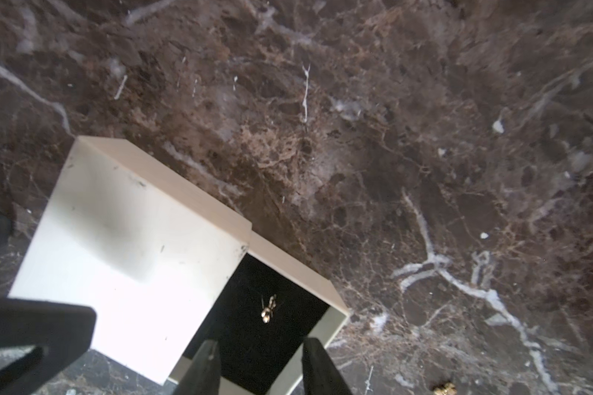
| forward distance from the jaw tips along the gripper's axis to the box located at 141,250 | 0.024m |
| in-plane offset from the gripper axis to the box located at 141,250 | left: 0.051m and up: 0.027m |
